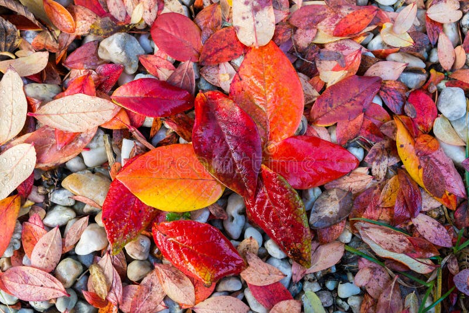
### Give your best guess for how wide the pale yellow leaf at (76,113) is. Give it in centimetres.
2.5

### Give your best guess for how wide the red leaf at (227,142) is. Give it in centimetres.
4.1

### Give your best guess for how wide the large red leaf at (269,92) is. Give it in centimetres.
4.4

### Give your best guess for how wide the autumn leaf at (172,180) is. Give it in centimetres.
4.2

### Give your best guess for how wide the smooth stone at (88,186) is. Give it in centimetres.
1.6

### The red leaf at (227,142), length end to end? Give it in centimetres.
7.0

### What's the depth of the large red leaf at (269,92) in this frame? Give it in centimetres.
32.4

